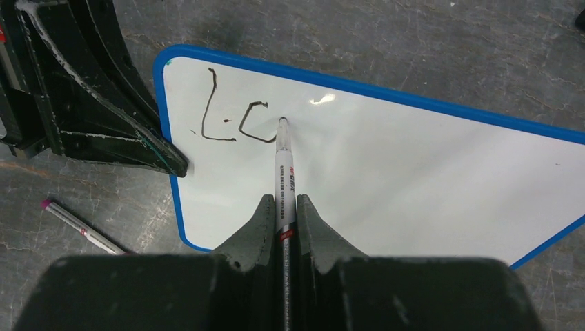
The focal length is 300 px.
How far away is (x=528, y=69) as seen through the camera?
0.344 metres

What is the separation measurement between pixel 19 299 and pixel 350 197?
365 millimetres

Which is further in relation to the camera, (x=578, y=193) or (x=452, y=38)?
(x=452, y=38)

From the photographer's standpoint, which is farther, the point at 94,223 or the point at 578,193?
the point at 94,223

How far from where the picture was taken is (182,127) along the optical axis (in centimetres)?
19.3

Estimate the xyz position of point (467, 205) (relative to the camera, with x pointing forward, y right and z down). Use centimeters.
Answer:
(20.9, 12.5, 2.8)

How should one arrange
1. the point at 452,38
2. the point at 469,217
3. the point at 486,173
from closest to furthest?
the point at 486,173, the point at 469,217, the point at 452,38

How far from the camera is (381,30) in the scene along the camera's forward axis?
0.334 meters

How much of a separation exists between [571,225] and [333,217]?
0.548 feet

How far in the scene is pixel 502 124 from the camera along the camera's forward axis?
0.547ft

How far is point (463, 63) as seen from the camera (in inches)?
13.37

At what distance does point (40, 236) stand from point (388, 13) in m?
0.453

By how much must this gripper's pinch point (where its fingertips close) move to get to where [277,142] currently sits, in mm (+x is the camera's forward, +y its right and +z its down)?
(14, -6, -30)

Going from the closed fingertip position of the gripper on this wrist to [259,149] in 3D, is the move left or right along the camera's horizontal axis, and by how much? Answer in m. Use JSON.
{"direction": "left", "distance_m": 0.020}

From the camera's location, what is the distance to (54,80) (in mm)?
170

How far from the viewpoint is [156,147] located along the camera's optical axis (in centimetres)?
20.1

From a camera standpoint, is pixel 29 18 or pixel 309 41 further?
pixel 309 41

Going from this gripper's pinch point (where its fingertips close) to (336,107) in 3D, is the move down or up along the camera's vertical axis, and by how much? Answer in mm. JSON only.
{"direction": "up", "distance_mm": 52}

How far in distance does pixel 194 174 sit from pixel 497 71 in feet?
1.160

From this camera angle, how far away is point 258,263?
6.9 centimetres

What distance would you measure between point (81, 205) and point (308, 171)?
26.4 centimetres

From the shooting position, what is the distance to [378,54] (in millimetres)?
334

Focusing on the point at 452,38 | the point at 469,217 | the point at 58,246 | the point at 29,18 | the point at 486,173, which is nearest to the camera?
the point at 29,18

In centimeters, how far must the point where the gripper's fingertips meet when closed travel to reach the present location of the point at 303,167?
5.9

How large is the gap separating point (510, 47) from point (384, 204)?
279mm

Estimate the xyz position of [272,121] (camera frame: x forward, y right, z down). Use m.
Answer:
(0.183, -0.012, -0.028)

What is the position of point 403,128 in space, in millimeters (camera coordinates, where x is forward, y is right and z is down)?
(176, 67, -23)
